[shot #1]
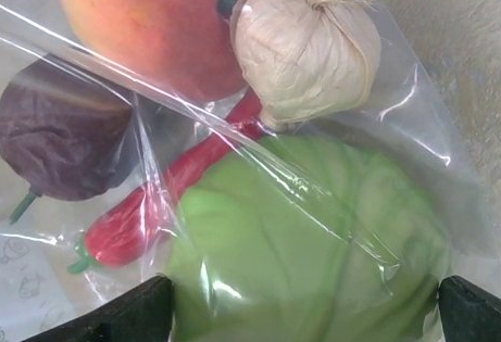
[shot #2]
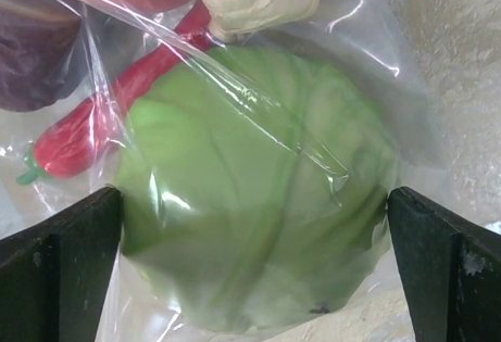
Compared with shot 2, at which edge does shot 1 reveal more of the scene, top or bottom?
top

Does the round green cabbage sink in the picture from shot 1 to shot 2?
no

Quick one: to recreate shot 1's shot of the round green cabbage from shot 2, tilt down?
no

